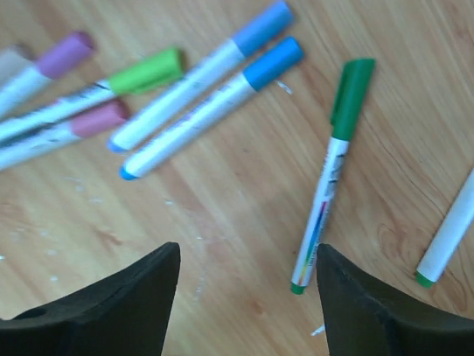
Input: Is the blue cap at <276, 17> still farther away than 6 cm along the line the tool tip is pointing?
Output: yes
Input: Measure the sideways offset of the blue cap at <276, 17> from the jaws.
Output: 1.4 cm to the right
Input: how far in front of the tool tip is the green pen cap at <160, 69>, along the approach
Output: roughly 8.8 cm
Input: Operator check: the green pen cap at <160, 69> left or right of TCP?
Output: left
